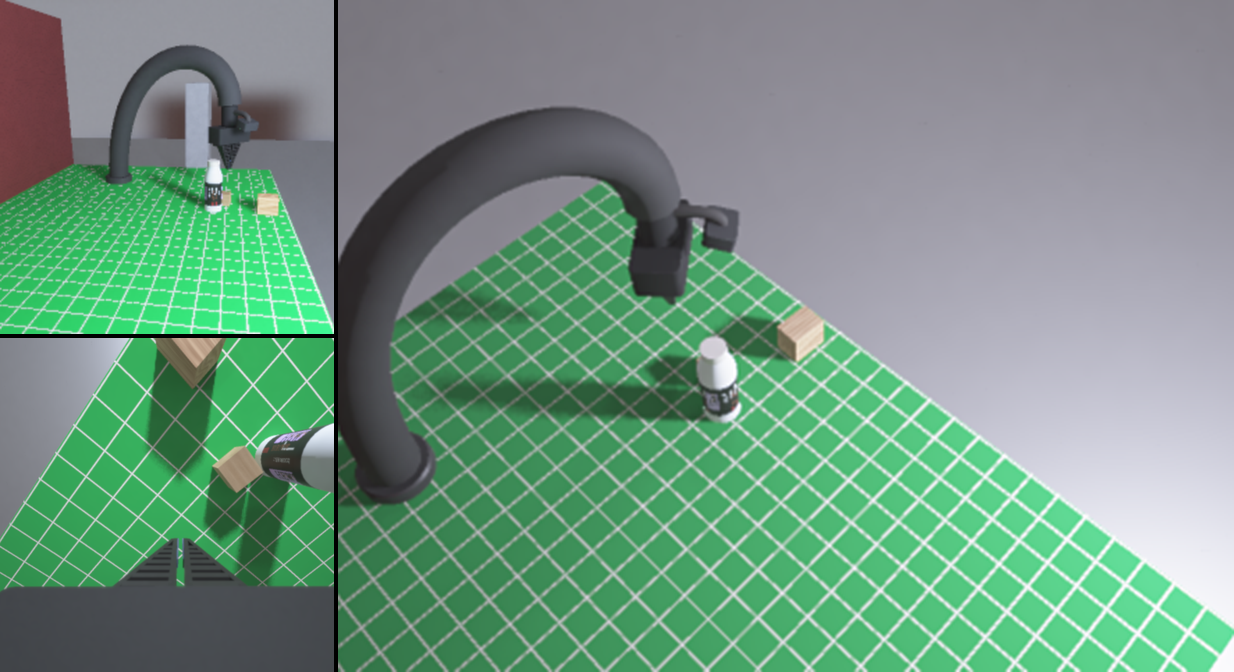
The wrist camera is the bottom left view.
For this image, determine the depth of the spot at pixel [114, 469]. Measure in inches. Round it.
8 in
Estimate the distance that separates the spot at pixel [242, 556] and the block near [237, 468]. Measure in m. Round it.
0.13 m
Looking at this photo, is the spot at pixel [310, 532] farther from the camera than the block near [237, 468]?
yes
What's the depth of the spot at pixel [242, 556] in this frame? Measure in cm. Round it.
22 cm
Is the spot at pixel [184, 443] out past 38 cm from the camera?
no
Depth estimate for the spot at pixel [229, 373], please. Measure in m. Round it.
0.16 m
